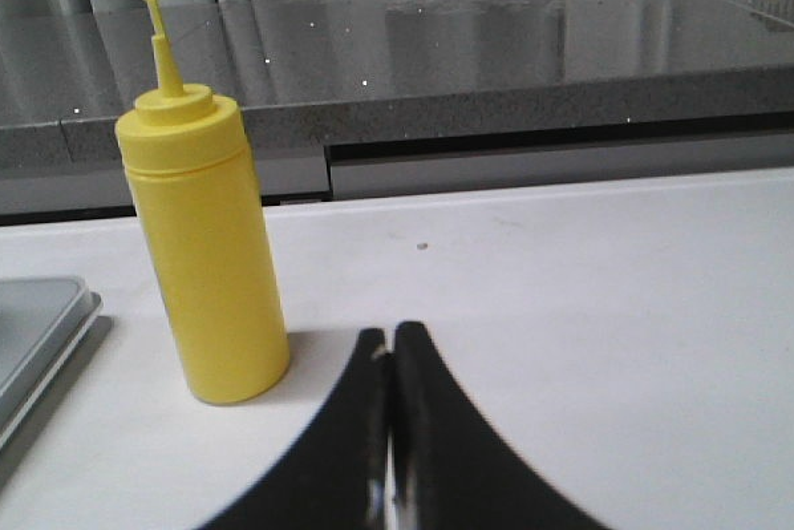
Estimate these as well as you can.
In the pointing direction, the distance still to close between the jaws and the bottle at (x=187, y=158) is twenty centimetres.
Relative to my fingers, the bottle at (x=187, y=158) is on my left.
